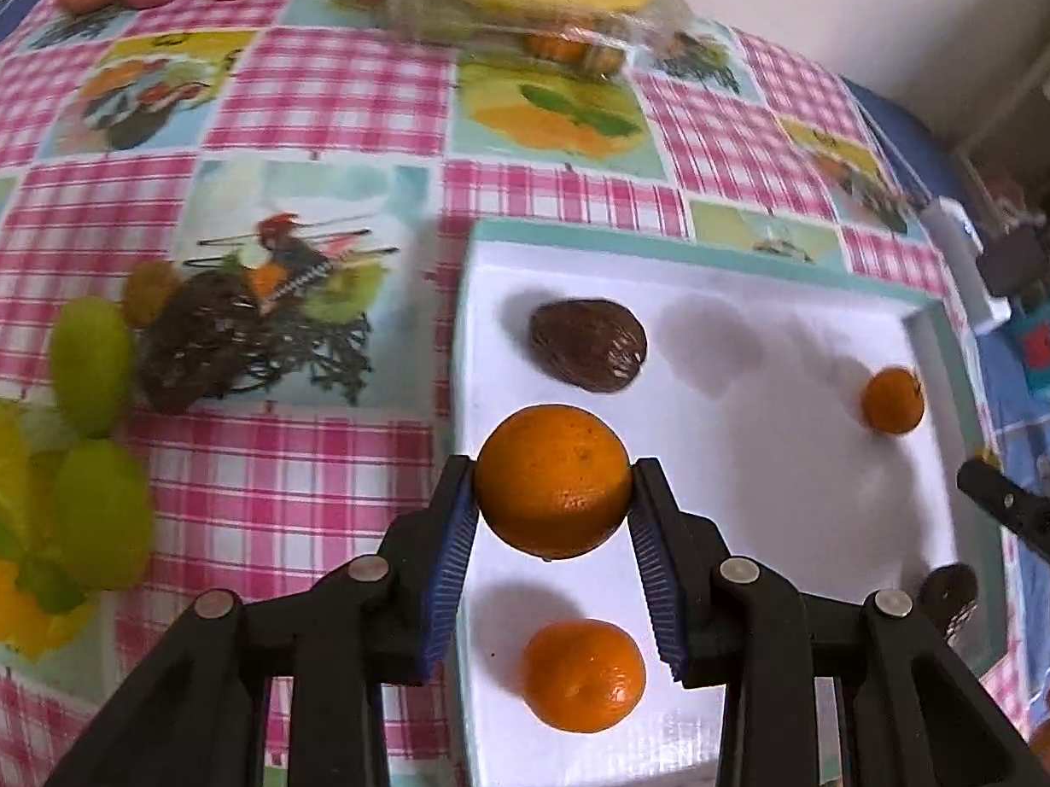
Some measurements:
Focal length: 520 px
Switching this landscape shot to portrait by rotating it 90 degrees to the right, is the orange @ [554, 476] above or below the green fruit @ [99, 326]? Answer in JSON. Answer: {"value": "below"}
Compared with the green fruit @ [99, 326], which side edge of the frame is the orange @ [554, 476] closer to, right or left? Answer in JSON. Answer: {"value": "right"}
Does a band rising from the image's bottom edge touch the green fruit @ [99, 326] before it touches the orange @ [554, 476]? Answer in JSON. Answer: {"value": "no"}
